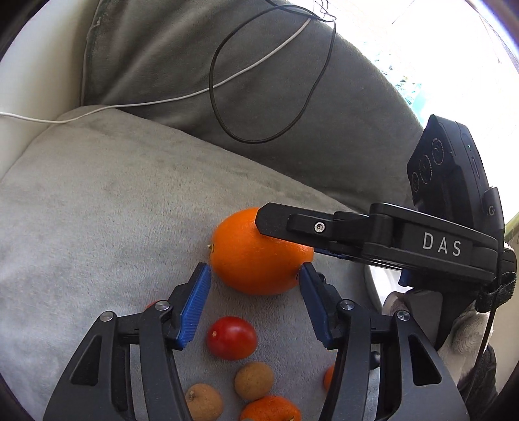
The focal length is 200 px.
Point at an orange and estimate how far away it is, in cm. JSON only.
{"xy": [255, 263], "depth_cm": 11.1}
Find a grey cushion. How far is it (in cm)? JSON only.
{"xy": [354, 141], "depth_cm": 23.7}
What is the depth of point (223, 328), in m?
0.104
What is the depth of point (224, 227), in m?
0.122
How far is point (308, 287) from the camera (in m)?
0.092
